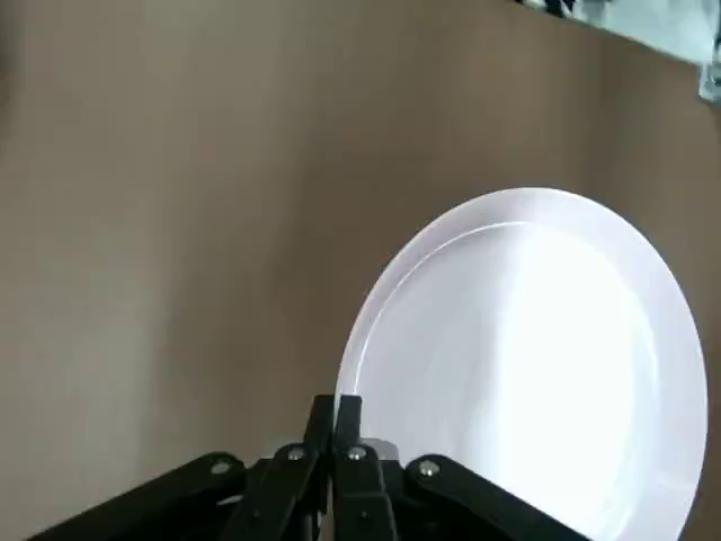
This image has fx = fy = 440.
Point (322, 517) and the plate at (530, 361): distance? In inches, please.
4
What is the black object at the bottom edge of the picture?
It is a black gripper with two fingers and visible metal screws.
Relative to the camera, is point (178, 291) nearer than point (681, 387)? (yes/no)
No
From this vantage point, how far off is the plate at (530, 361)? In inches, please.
8
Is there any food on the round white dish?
No, the white dish is empty.
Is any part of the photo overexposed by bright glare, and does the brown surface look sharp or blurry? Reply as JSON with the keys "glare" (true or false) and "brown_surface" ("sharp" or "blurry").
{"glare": true, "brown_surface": "blurry"}
